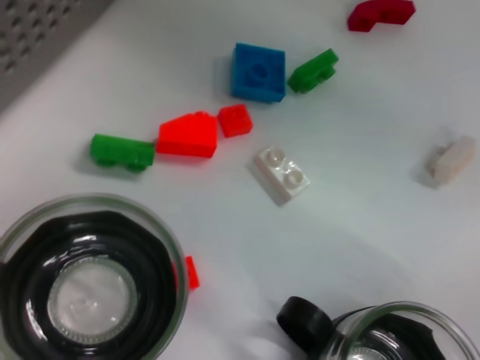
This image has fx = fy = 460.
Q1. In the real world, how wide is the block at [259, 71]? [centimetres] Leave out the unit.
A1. 3.3

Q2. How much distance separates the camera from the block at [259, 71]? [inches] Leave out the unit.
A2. 10.9

